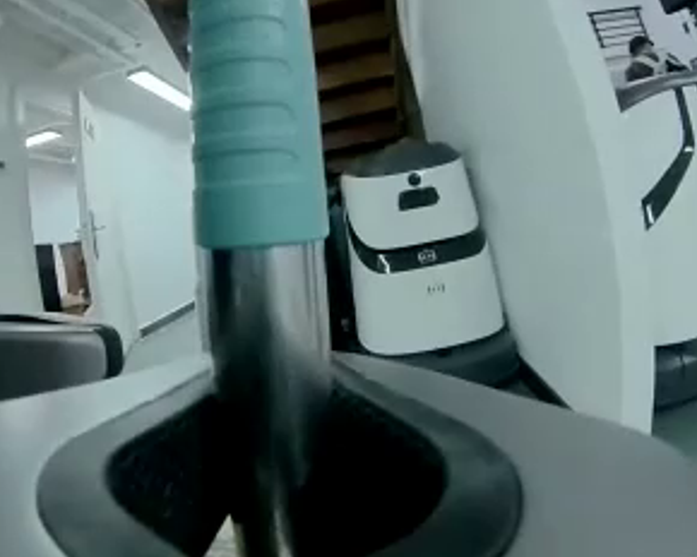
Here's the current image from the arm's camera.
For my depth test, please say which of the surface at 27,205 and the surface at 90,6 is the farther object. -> the surface at 27,205
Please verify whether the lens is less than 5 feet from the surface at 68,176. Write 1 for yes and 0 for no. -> 0
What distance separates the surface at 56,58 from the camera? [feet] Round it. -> 6 feet
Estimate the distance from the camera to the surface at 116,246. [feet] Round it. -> 9 feet
